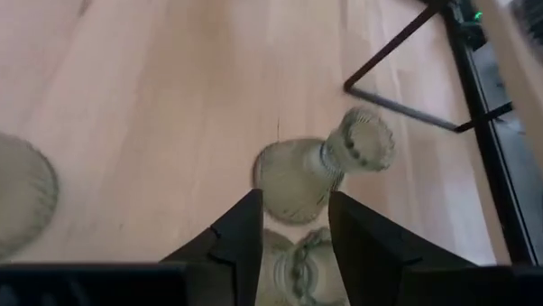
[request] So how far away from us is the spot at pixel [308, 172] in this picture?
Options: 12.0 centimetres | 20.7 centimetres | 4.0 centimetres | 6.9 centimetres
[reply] 20.7 centimetres
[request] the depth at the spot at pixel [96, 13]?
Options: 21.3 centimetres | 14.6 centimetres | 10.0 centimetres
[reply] 21.3 centimetres
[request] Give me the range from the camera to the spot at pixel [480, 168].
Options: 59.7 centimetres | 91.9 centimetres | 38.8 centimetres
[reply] 38.8 centimetres
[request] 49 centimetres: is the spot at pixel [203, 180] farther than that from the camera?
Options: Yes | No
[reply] No
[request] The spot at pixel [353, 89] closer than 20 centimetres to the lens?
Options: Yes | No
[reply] No
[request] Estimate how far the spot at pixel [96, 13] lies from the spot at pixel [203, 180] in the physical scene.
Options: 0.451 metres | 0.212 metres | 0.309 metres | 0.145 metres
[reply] 0.145 metres
